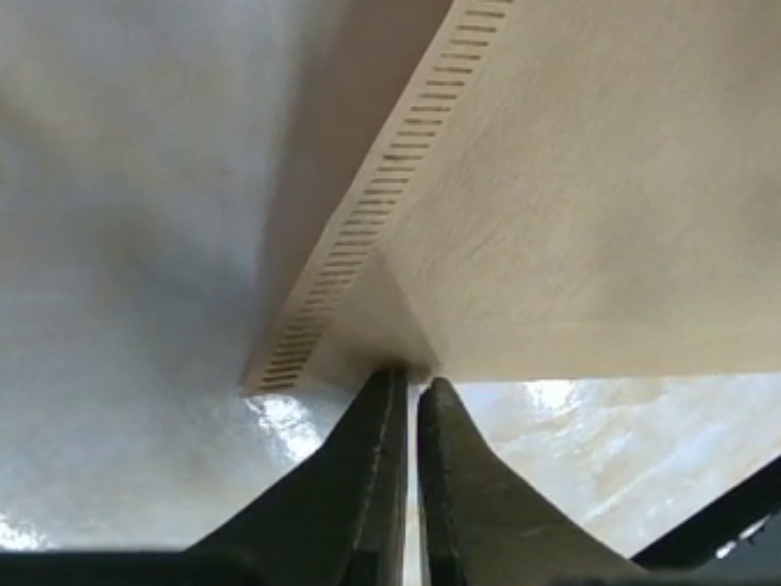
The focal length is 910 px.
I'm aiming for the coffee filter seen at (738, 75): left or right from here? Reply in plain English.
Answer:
Relative to my fingers, the coffee filter seen at (738, 75) is on my right.
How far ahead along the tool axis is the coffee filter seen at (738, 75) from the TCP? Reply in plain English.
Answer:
Only counting the approach direction, the coffee filter seen at (738, 75) is forward of the fingertip plane by 0.022 m.
